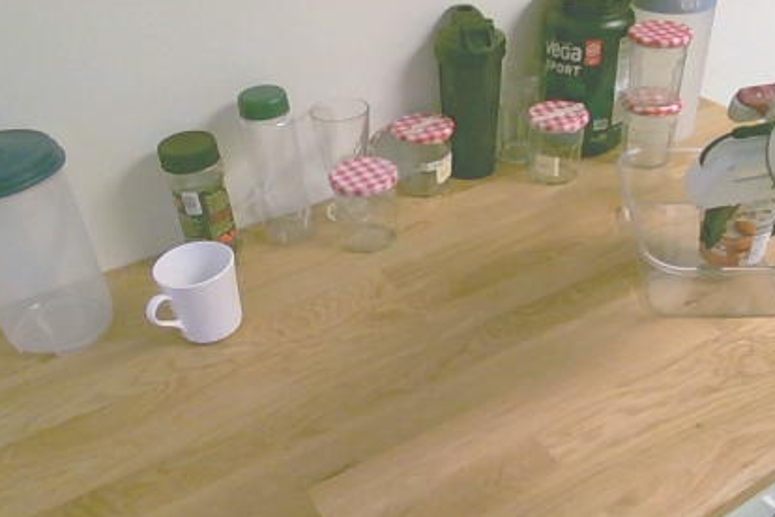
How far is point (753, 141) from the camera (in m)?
0.658
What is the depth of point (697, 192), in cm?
69.4
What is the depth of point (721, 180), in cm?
67.5
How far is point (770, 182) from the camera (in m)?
0.698
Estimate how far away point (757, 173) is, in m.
0.683
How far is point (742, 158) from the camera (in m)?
0.653
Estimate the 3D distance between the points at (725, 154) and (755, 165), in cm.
3.3
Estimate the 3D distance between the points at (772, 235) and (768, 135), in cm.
18.6
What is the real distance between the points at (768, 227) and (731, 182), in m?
0.162
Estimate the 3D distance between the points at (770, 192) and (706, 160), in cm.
9.3
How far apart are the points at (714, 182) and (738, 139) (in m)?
0.046
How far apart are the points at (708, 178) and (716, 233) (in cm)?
11.8
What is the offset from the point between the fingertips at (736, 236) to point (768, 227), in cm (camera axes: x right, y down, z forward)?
3.2, -1.0, -0.7
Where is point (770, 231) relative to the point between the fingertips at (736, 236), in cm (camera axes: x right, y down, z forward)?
3.3, -0.6, -1.0
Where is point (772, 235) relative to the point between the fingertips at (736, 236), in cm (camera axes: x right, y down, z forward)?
3.5, -0.1, -1.0
